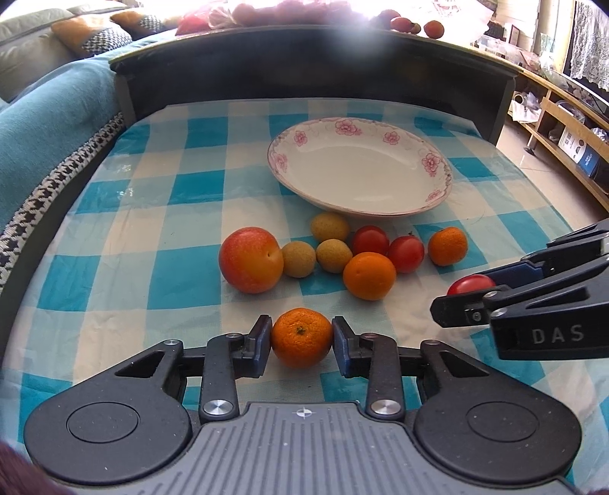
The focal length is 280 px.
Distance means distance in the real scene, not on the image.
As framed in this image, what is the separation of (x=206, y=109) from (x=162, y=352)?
0.350 meters

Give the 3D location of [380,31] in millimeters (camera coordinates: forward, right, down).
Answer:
(270, 98, -291)

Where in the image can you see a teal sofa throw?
(46, 125)

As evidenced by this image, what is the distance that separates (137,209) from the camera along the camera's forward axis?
0.244m

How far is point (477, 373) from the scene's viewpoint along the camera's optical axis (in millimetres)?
73

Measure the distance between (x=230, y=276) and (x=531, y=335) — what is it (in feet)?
0.541

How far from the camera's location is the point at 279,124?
1.185 ft

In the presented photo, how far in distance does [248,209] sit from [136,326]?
0.460ft

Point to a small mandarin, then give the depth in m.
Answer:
(302, 343), 0.135 m

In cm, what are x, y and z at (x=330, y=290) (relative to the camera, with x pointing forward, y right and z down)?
(20.0, 1.9, 2.3)

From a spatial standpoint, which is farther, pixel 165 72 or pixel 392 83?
pixel 392 83

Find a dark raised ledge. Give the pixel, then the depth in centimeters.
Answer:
(305, 68), 31.9 centimeters

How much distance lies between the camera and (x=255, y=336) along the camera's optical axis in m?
0.117

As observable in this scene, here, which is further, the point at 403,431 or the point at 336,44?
the point at 336,44

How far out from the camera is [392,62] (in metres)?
0.322

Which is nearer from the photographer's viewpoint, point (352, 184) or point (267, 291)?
point (267, 291)

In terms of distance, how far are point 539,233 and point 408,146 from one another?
0.608 ft

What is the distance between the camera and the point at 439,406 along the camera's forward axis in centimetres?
5.7

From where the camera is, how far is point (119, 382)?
0.062 m

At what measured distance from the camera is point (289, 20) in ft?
0.882
